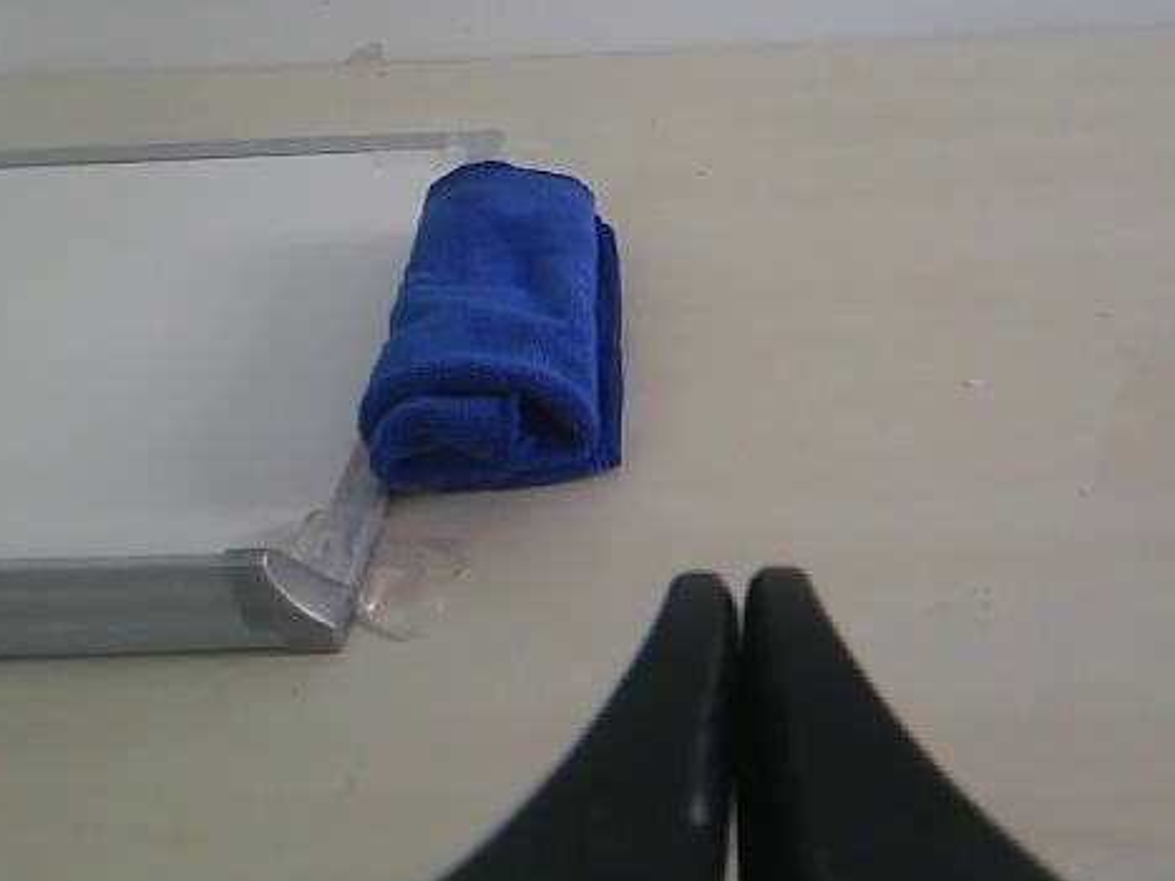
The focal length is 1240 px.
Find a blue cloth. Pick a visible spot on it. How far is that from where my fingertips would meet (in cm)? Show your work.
Where the fingertips would meet: pixel (743, 660), depth ≈ 12.0 cm
Blue cloth: pixel (496, 378), depth ≈ 37.4 cm
Ahead = object depth - fingertip depth = 37.4 - 12.0 = 25.4 cm
Right of the fingertips ≈ -7.5 cm
Down from the fingertips ≈ -1.7 cm
Total distance = sqrt(ahead^2 + right^2 + down^2) = sqrt(25.4^2 + (-7.5)^2 + (-1.7)^2) = 26.5 cm
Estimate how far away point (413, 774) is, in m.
0.31
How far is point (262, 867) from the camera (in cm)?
29.2
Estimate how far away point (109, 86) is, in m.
0.66
